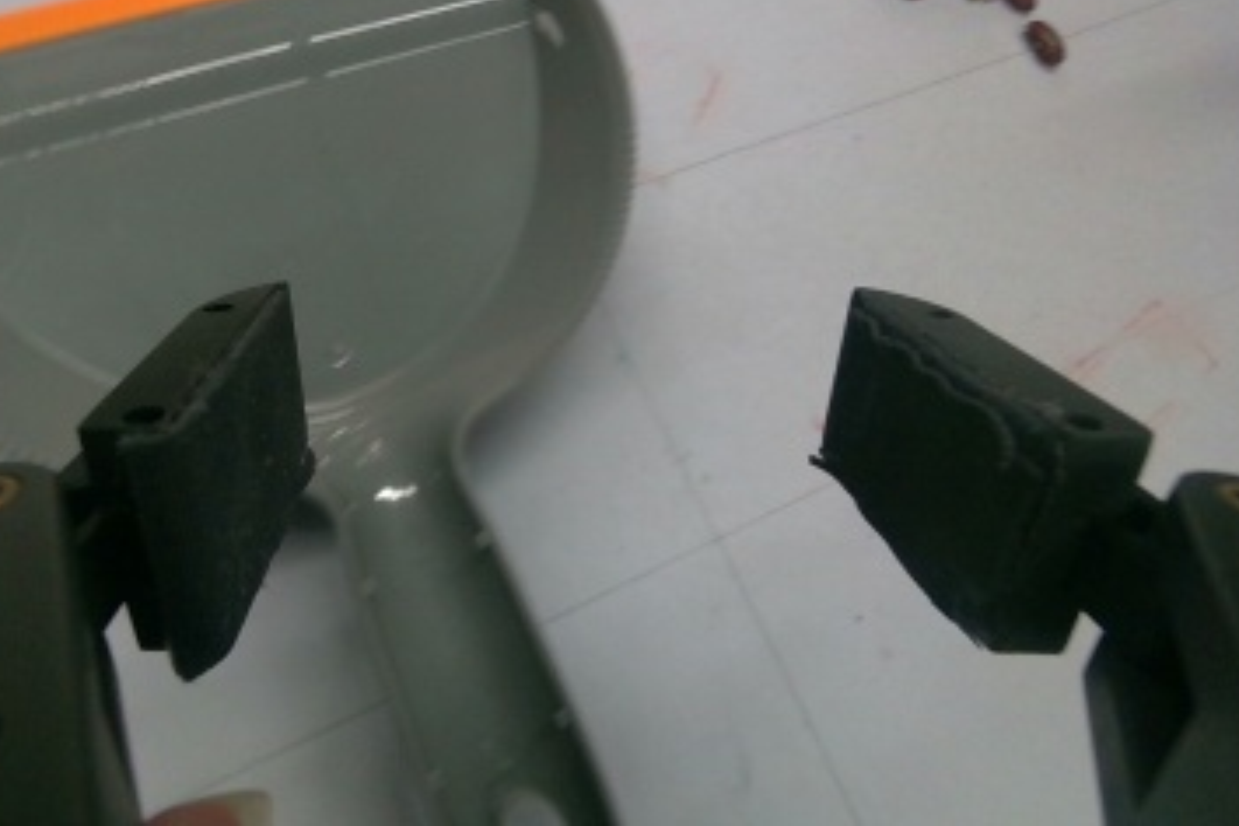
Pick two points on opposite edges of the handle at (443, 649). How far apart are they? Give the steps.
Real size ≈ 3.1 cm
Endpoints: (385, 674), (521, 618)
Apparent size = √((521 − 385)² + (674 − 618)²) = 147 px
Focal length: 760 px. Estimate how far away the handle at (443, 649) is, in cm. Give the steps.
Distance from the camera = focal length × real size / apparent size = 760 × 3.1 / 147 = 16.0 cm
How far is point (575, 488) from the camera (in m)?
0.179
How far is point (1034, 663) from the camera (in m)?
0.181
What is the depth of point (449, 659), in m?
0.164
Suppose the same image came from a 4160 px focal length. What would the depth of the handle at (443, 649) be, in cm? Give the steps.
Distance from the camera = focal length × real size / apparent size = 4160 × 3.1 / 147 = 87.7 cm
